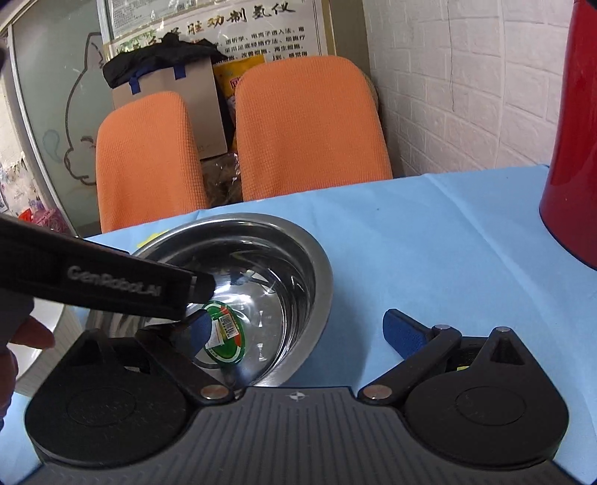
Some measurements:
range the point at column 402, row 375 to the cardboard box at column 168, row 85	1058 mm
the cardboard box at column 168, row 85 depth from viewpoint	793 mm
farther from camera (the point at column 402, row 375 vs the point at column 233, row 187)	the point at column 233, row 187
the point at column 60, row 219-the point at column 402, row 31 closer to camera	the point at column 402, row 31
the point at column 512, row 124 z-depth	331 mm
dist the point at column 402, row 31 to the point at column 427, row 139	344 mm
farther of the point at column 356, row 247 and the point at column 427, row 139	the point at column 427, row 139
